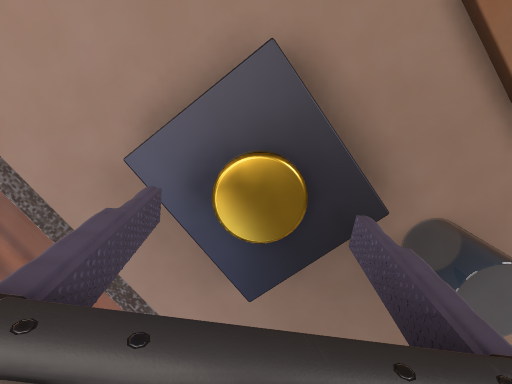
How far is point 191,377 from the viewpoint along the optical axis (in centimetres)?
6.0

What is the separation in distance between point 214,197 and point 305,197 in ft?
0.213

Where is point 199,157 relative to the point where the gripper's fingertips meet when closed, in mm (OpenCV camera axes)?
(-46, -45, 40)

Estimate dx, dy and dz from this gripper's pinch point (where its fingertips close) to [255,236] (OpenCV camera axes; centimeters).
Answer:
(-0.2, 1.6, 2.2)

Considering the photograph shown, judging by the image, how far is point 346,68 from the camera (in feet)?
0.933

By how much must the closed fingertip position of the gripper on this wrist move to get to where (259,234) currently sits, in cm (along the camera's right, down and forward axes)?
(0.1, 1.4, 2.2)

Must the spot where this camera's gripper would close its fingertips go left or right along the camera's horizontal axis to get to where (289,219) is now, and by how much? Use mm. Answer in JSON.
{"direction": "right", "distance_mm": 23}

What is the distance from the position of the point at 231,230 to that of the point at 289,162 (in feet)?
0.214

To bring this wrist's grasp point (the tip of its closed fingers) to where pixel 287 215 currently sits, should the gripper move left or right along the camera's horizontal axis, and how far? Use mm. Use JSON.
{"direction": "right", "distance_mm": 22}

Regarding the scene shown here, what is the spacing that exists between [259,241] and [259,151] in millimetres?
67

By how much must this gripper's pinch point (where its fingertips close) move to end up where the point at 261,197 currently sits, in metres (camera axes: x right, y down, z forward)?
(0.003, -0.014, 0.013)

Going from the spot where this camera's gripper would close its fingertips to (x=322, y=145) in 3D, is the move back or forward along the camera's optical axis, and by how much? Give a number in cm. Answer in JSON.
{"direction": "forward", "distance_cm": 3.7}

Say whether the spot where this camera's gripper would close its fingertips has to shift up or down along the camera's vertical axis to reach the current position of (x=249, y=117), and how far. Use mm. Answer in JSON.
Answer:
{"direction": "up", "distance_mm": 75}

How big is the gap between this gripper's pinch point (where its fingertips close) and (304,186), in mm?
41

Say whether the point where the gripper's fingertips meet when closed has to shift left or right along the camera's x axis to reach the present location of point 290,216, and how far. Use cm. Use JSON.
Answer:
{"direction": "right", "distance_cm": 2.4}

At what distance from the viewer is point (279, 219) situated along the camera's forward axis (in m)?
0.225

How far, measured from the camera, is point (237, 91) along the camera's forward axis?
0.233 metres

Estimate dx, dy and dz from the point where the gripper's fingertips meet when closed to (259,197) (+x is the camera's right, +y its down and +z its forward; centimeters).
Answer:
(0.1, -1.4, 1.3)

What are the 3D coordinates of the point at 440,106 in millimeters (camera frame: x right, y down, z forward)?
(175, -81, 294)

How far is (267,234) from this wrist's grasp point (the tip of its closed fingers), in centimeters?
2.7
